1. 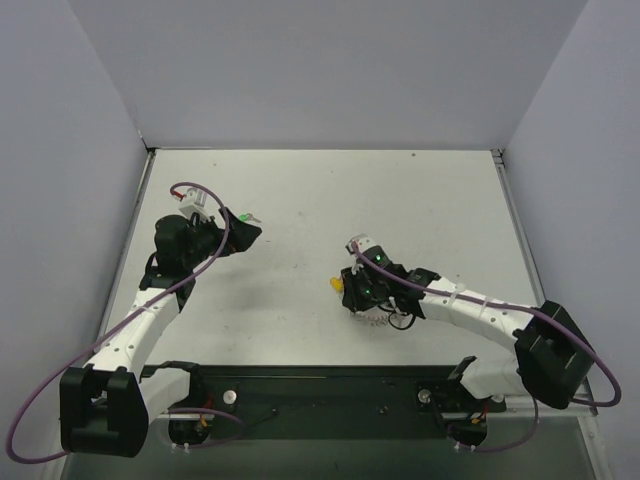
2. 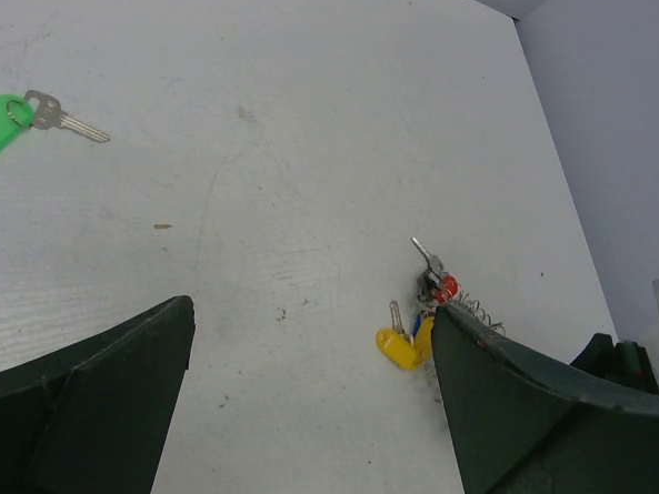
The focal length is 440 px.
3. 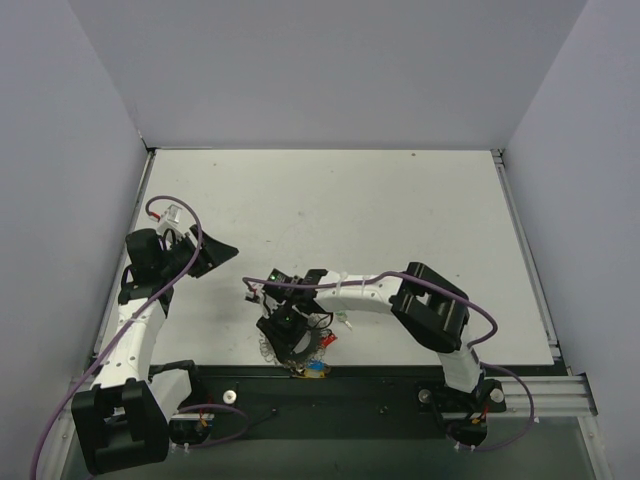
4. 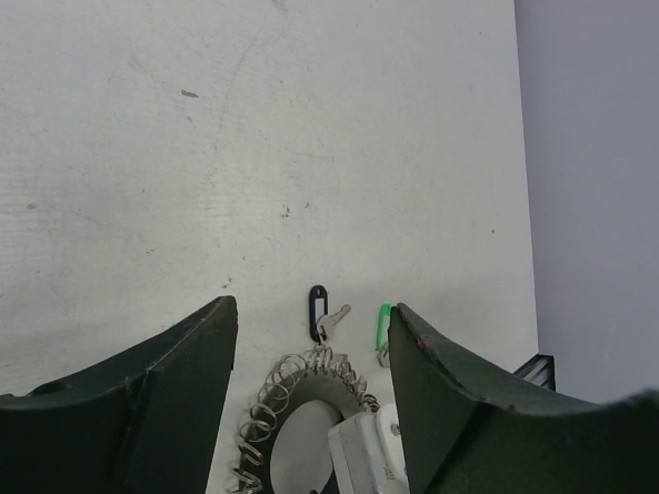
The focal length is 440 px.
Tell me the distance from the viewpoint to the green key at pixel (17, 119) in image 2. 10.6 in
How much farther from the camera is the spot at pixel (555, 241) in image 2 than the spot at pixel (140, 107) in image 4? 16.0 in
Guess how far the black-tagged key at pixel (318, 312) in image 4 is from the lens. 14.7 in
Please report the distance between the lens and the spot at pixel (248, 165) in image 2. 14.5 in
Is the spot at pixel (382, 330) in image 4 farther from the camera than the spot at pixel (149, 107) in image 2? yes
